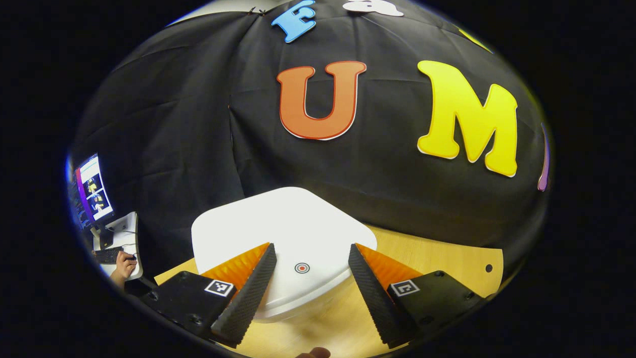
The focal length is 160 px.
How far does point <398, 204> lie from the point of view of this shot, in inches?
About 16.8 in from the camera.

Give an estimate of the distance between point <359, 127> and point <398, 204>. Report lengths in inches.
About 10.7 in, straight-line.

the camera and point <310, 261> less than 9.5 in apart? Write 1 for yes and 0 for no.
1

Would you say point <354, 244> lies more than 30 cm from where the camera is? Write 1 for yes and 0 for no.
0

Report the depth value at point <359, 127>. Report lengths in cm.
Roughly 40.7 cm.

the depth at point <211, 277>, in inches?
2.7 in or so.

